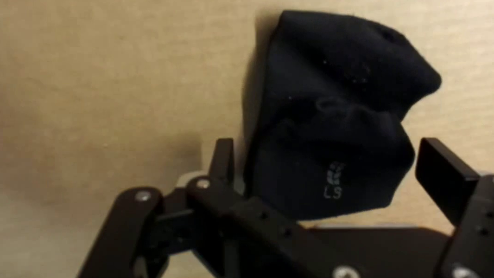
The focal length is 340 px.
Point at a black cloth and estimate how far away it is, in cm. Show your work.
Location: (349, 74)
Edges: (326, 216), (362, 19)
Size in pixels = sqrt((362 - 326)^2 + (216 - 19)^2) = 200 px
Physical size: about 10.0 cm
Depth = focal length * physical size / size in pixels = 340 * 10.0 / 200 = 17.0 cm
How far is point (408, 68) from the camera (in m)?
0.156
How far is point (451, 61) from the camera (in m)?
0.180
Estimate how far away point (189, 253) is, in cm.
20.2
